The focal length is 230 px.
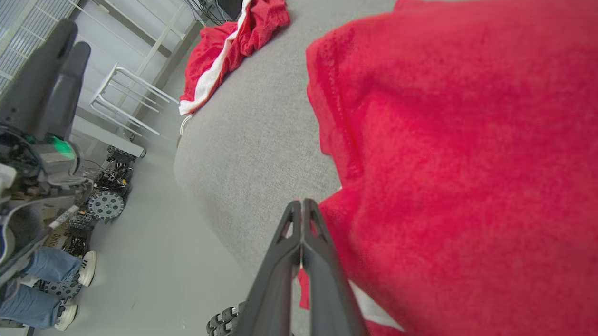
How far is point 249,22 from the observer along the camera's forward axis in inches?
13.10

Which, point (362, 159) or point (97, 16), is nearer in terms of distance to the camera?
point (362, 159)

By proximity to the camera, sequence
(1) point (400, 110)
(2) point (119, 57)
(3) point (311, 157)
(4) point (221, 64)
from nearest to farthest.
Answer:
(1) point (400, 110) < (3) point (311, 157) < (4) point (221, 64) < (2) point (119, 57)

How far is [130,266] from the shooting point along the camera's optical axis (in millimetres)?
1561

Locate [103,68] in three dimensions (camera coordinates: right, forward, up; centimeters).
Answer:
(-186.1, 223.9, 95.4)

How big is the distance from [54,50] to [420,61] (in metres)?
0.20

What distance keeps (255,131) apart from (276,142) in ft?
0.15

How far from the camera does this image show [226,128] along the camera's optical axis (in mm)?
305

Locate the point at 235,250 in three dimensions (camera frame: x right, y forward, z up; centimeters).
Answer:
(-6.1, 22.0, -7.9)

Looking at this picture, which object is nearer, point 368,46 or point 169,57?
point 368,46

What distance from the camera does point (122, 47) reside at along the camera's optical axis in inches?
89.29

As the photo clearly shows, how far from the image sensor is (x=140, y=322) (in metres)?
1.21

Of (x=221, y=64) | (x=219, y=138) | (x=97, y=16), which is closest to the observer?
(x=219, y=138)

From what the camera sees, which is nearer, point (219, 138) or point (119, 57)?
point (219, 138)

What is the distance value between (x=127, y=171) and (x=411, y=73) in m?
2.73

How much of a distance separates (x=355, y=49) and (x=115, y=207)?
2.54 metres

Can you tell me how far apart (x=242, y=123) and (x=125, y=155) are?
2472 millimetres

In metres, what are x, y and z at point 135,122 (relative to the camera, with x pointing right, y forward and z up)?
(-1.573, 2.257, 0.434)

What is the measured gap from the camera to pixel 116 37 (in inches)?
87.20

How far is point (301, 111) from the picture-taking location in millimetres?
213

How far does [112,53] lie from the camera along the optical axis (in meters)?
2.25

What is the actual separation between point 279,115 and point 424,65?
0.506 ft

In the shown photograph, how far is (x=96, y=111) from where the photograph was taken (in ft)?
6.71
